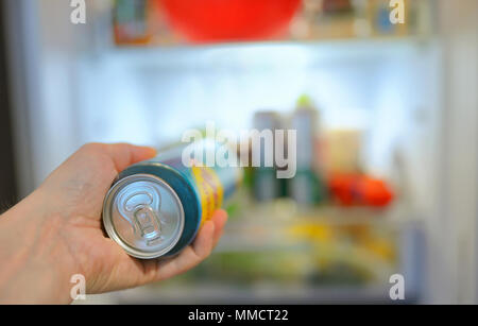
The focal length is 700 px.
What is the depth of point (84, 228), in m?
0.46
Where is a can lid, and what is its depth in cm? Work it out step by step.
Pixel: (143, 216)
Edges: (120, 179), (167, 252)
Span in pixels = sqrt((167 - 120)^2 + (252 - 179)^2) = 87 px
Actual span ≈ 5.4 cm
Distance from the camera = focal length * actual span / span in pixels = 700 * 5.4 / 87 = 43.4 cm
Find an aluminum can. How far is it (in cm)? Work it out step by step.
Pixel: (166, 201)
Edges: (109, 236), (236, 153)
Span in pixels = sqrt((236 - 109)^2 + (236 - 153)^2) = 152 px
Actual span ≈ 9.5 cm
Distance from the camera = focal length * actual span / span in pixels = 700 * 9.5 / 152 = 43.8 cm
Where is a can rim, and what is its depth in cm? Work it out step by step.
Pixel: (109, 222)
Edges: (122, 178), (156, 257)
Span in pixels = sqrt((156 - 122)^2 + (257 - 178)^2) = 86 px
Actual span ≈ 5.4 cm
Distance from the camera = focal length * actual span / span in pixels = 700 * 5.4 / 86 = 44.0 cm
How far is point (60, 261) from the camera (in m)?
0.45
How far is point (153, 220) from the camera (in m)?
0.44
